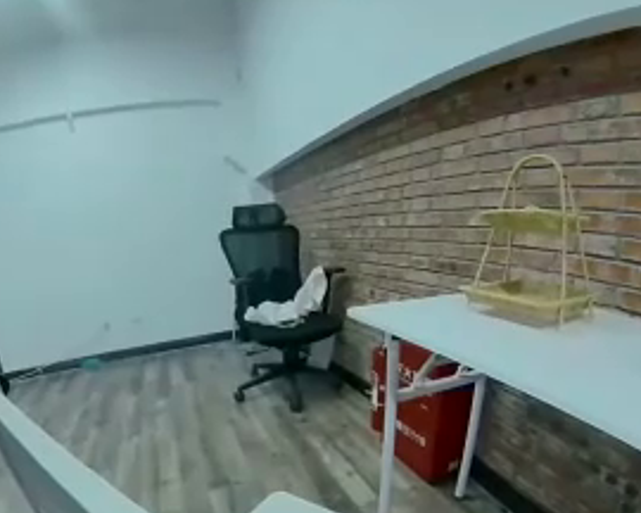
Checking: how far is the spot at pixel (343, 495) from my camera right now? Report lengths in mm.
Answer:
It's roughly 1118 mm from the lens.
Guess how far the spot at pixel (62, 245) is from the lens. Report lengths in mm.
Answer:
The depth is 2572 mm.
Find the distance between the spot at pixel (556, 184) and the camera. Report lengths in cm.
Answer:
Its depth is about 97.5 cm.
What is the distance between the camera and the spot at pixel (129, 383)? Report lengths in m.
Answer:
It's roughly 2.228 m from the lens.
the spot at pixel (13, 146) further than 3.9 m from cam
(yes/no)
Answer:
no
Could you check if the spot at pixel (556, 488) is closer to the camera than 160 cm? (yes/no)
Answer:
yes
